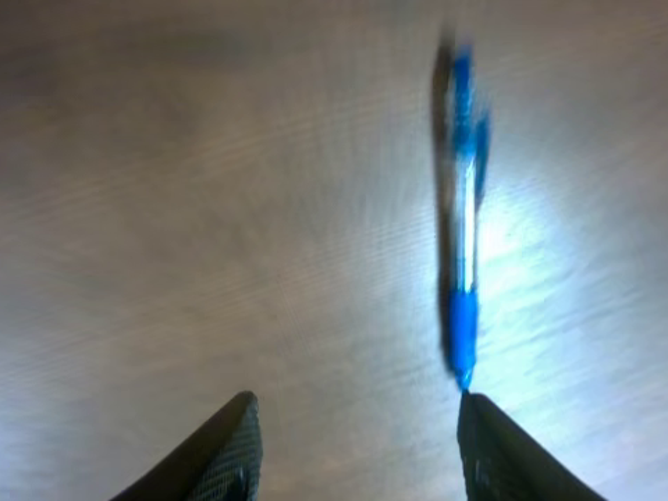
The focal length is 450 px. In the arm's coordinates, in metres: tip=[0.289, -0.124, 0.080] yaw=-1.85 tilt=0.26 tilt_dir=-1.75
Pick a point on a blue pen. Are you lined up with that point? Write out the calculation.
Blue pen: pixel (469, 120)
Going straight down, the gripper lands at: (306, 255)
Error right in the image ≈ 0.061 m
Error up in the image ≈ 0.049 m
Image right, in the arm's axes = (cos(yaw), sin(yaw)) = (cos(-1.85), sin(-1.85)) = (-0.276, -0.961)
Image up, in the arm's axes = (-sin(yaw), cos(yaw)) = (0.961, -0.276)
Move = error right · image right + error up · image up = 0.061 · (-0.276, -0.961) + 0.049 · (0.961, -0.276) = (0.030, -0.072) m
Target = tip + move = (0.289, -0.124) + (0.030, -0.072) = (0.319, -0.196) m
Distance to move = √(0.030² + (-0.072)²) = 0.078 m
Lined up (within 0.02 m)? 0.078 ≥ 0.02, so no
